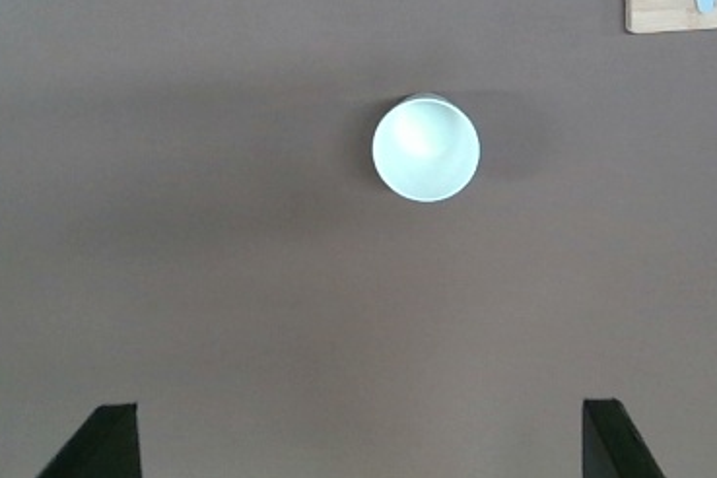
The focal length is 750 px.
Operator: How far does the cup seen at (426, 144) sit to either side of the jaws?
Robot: For the cup seen at (426, 144): 2.7 cm right.
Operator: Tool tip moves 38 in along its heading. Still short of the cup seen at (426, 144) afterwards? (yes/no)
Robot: No
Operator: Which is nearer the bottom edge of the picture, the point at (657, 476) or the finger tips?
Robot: The point at (657, 476) is closer to the bottom edge than the finger tips.
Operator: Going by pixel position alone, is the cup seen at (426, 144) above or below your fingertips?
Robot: In the picture, the cup seen at (426, 144) is above the fingertips.
